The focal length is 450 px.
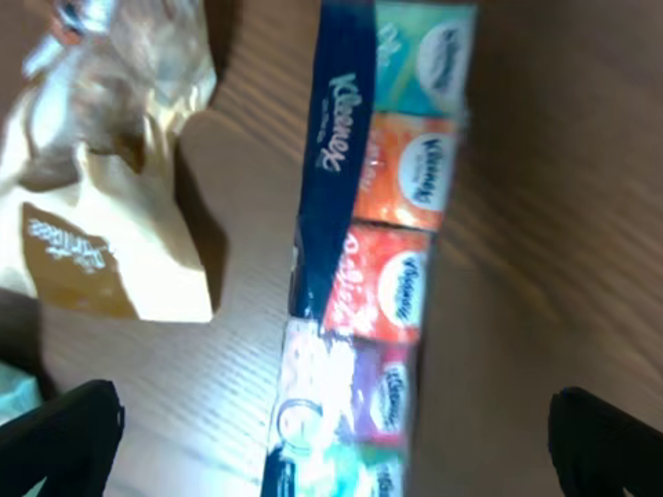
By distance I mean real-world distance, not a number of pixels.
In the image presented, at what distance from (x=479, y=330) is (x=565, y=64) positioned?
0.167 metres

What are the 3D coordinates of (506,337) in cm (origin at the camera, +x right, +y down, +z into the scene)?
(10.8, 5.5, 27.6)

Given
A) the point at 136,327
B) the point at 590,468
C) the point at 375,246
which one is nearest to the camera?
the point at 590,468

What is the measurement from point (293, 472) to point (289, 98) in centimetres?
20.7

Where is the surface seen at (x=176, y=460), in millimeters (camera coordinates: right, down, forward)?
(-100, 136, 287)

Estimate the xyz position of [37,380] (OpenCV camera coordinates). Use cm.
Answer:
(-18.8, 8.4, 28.5)

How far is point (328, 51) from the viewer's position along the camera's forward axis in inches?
8.35

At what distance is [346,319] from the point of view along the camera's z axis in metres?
0.214

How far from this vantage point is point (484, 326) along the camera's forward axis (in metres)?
0.276

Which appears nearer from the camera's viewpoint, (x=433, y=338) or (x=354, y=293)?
(x=354, y=293)

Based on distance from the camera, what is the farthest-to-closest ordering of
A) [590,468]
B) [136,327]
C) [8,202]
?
[136,327] > [8,202] > [590,468]

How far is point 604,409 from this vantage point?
78 mm

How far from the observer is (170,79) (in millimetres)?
234

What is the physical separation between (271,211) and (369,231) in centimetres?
8.5

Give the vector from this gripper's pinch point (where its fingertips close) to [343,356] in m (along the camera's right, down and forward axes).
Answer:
(0.006, 0.018, 0.120)

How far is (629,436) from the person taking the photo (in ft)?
0.225

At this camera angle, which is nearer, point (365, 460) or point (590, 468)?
point (590, 468)

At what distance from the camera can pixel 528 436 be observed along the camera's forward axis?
280mm

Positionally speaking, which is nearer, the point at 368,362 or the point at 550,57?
the point at 368,362

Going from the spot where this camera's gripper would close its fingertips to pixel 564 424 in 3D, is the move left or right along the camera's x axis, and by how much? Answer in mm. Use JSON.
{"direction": "right", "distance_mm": 46}

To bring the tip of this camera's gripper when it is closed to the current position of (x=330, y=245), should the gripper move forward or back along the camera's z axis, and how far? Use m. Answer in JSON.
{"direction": "forward", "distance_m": 0.117}

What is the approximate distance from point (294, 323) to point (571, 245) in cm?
17.6

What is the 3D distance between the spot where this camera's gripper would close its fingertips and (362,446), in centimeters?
14.2

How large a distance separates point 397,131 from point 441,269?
10.0 centimetres

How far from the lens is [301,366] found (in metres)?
0.216

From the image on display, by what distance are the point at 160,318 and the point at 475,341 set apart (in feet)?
0.629

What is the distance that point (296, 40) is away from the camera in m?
0.266
